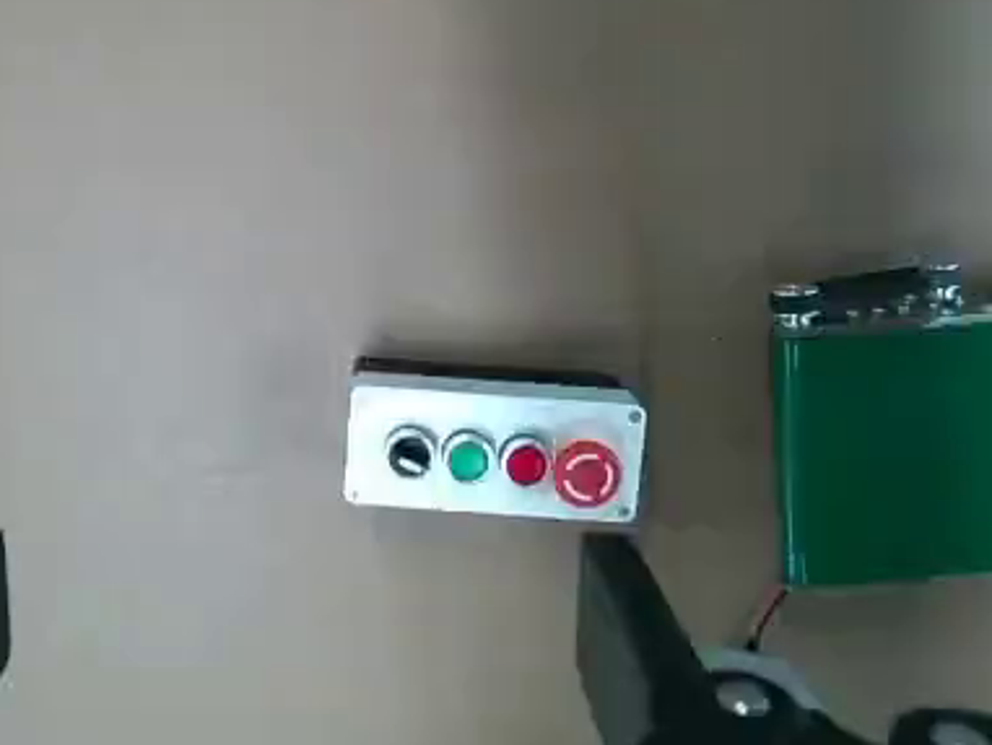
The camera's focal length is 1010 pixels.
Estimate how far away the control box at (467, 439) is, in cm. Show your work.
Actual size ~ 17.2 cm
Edges: (348, 430), (645, 454)
Size in the image = sqrt((645 - 348)**2 + (454 - 430)**2) = 298 px
Distance from the camera = focal length * actual size / size in the image = 1010 * 17.2 / 298 = 58.3 cm
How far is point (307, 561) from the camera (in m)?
0.662
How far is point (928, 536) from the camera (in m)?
0.587
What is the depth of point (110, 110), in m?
0.629
